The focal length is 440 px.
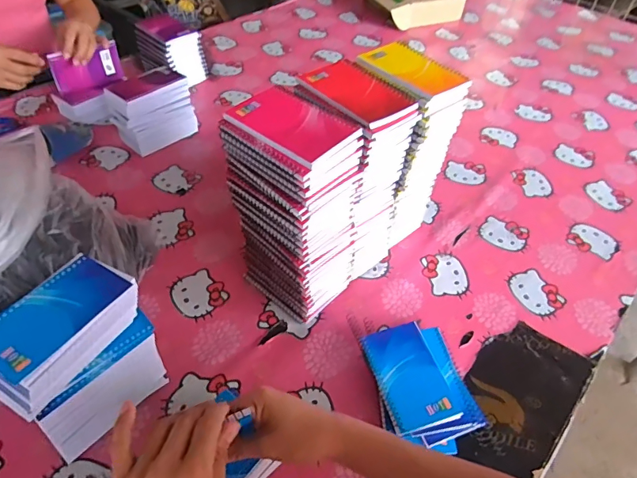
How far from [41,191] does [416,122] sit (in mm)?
489

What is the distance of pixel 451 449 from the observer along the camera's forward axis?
1.736 ft

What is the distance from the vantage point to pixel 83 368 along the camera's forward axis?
47.3 cm

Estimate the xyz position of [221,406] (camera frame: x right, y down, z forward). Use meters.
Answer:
(-0.087, 0.150, 0.401)

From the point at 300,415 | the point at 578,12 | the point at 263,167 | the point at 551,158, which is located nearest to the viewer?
the point at 300,415

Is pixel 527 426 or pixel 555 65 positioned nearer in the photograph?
pixel 527 426

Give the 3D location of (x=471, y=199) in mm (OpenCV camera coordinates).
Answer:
(289, -74, 835)

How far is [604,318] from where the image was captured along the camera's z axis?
0.673 meters

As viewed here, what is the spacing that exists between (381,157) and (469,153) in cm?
48.7

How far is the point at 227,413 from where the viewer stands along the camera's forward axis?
1.300 feet

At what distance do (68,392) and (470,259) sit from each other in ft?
1.963

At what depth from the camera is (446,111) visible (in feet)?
1.856

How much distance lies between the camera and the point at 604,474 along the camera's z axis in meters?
1.407

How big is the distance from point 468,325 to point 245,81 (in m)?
0.820

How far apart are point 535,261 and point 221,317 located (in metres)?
0.526

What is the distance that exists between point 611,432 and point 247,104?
1.702 m

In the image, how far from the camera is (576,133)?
1037 mm

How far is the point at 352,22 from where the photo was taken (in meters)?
1.404

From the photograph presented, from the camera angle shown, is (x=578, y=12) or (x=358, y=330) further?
(x=578, y=12)

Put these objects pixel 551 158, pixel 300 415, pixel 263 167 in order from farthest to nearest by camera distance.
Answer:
pixel 551 158 → pixel 263 167 → pixel 300 415

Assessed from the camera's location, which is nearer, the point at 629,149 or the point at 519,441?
the point at 519,441

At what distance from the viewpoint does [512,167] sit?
932 millimetres

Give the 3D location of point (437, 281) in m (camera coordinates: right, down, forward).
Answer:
(0.191, 0.068, 0.711)
